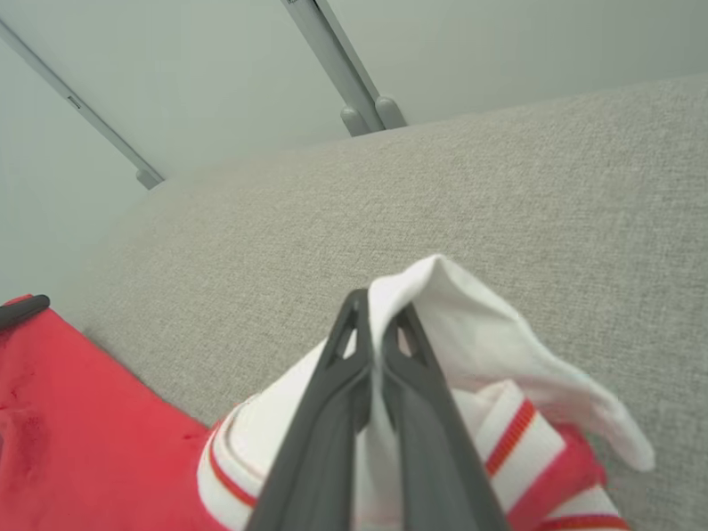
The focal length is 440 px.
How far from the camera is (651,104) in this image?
186mm

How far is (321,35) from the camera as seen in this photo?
1.934 ft

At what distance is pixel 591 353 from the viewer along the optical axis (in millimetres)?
130

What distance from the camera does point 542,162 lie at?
19.7 centimetres

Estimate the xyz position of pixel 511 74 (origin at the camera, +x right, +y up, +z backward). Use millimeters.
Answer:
(186, 225, -510)

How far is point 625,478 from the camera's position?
0.106 metres

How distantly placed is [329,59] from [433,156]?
1.426ft

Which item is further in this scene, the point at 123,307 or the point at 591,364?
the point at 123,307

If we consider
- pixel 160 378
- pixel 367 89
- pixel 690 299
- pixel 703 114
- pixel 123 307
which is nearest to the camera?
pixel 690 299

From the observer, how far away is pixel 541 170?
19.4cm

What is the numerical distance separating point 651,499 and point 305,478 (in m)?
0.090

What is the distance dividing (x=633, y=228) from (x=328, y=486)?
0.460 feet

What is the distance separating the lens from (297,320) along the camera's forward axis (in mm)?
211

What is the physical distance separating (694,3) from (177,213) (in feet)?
1.642

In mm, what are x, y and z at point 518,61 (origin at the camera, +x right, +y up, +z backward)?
(188, 233, -493)

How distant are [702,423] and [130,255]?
0.431 meters

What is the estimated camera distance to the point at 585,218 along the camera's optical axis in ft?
0.535

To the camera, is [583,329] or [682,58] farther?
[682,58]

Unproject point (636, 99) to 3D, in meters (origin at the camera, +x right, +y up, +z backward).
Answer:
(0.128, 0.075, -0.194)

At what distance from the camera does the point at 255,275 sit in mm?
260

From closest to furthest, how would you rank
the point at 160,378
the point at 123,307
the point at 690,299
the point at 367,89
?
the point at 690,299
the point at 160,378
the point at 123,307
the point at 367,89

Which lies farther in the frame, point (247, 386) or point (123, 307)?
point (123, 307)

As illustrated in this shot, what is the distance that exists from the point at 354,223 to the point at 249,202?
133 mm
